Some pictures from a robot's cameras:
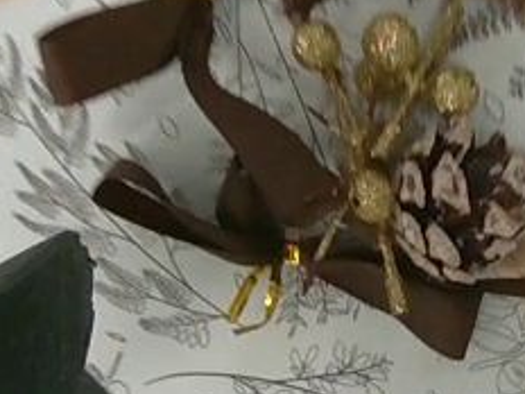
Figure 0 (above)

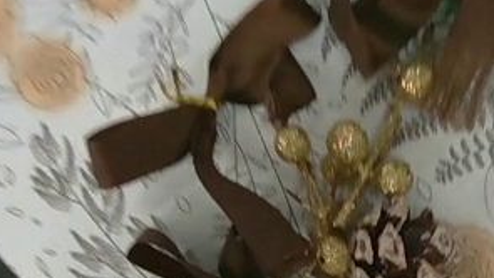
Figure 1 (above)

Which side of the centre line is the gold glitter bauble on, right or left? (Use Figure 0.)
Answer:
right
